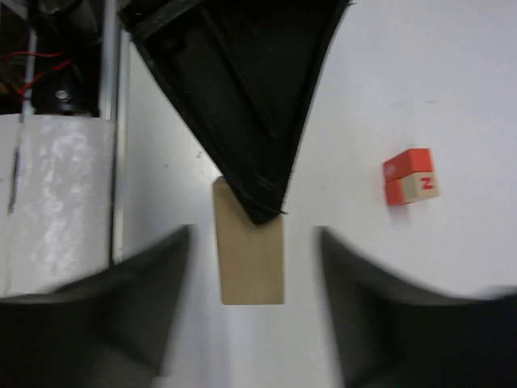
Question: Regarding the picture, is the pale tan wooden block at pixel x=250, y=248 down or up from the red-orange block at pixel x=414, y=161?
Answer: down

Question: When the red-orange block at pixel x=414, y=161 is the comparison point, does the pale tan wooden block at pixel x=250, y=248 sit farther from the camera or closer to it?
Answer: closer

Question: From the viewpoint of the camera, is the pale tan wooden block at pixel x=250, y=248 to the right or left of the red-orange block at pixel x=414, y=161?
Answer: left

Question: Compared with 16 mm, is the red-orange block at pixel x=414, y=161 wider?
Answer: yes

